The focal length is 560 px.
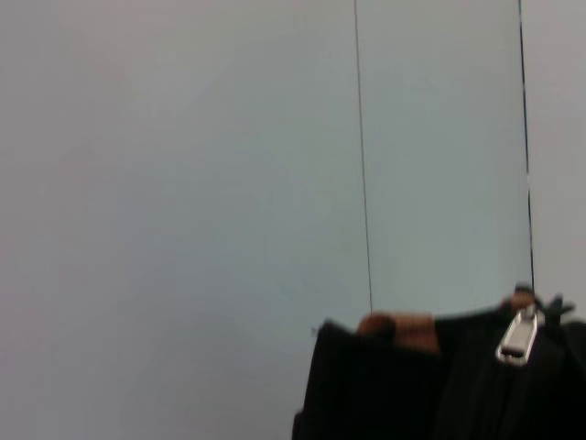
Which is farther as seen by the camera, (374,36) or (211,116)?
(374,36)

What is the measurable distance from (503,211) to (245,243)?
1.549 feet

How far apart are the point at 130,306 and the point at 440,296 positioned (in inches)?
16.15

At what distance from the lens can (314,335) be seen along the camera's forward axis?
0.53 metres

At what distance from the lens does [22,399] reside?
13.73 inches

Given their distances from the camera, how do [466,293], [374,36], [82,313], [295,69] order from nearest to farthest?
[82,313] < [295,69] < [374,36] < [466,293]

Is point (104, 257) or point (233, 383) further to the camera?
point (233, 383)

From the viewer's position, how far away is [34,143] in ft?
1.17

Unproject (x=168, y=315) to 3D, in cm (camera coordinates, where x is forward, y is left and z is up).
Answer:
(42.0, 8.9, -7.0)

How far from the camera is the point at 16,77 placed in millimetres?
351

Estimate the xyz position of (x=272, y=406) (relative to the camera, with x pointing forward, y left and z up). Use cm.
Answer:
(48.7, 1.3, -16.0)

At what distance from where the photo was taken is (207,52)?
0.45 metres

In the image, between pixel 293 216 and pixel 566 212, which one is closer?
pixel 293 216

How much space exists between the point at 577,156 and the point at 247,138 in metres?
0.56

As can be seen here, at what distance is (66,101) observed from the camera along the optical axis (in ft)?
1.22

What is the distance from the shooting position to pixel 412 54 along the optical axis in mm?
644

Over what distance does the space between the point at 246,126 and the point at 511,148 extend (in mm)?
496

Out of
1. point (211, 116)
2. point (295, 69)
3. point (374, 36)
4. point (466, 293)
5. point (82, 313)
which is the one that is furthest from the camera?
point (466, 293)

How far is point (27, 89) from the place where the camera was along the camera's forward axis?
35.5cm

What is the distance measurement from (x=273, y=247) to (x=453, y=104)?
353 millimetres

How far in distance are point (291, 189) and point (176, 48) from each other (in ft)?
0.52

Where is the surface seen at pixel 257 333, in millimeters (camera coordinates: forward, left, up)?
(479, 25, -95)

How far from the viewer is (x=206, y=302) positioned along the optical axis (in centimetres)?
44.3
